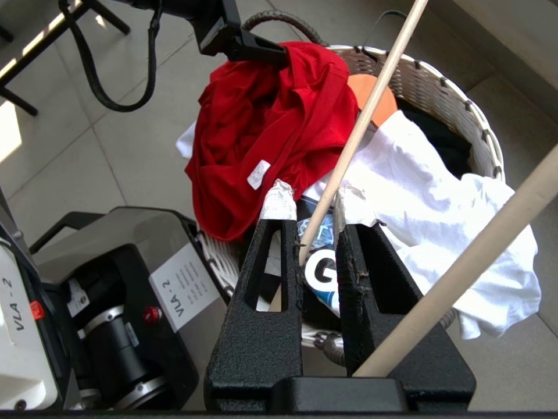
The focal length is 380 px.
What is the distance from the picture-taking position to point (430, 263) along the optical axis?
0.351 m

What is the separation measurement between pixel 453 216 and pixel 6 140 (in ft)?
4.587

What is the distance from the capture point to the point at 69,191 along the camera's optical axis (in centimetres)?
107.6

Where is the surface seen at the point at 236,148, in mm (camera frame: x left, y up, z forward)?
(47, 68, 426)

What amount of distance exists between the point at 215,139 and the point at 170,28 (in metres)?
0.820

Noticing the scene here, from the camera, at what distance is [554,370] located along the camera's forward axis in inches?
22.94

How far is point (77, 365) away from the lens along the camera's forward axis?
0.485m

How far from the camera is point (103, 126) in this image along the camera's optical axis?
3.558 ft

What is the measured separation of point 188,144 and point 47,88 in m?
0.977

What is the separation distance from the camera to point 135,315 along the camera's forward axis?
0.604 meters

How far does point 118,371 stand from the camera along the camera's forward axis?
0.658 metres

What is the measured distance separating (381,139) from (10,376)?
444 millimetres

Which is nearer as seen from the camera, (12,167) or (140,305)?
(140,305)

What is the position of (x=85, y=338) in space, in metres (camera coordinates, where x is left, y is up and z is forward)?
(0.350, -0.234, 0.685)

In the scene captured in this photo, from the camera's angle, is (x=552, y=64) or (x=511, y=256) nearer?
(x=511, y=256)

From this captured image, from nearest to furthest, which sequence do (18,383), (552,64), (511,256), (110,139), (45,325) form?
(511,256), (18,383), (45,325), (552,64), (110,139)

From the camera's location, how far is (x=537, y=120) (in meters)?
0.660

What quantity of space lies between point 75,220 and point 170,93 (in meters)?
0.445

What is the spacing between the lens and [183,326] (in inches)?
22.05

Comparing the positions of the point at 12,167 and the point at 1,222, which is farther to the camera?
the point at 12,167

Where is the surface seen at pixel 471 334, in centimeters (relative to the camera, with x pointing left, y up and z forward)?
(-17.2, -11.2, 33.5)

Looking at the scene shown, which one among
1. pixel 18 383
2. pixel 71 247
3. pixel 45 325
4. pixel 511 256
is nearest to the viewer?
pixel 511 256

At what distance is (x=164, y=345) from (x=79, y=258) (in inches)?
9.27
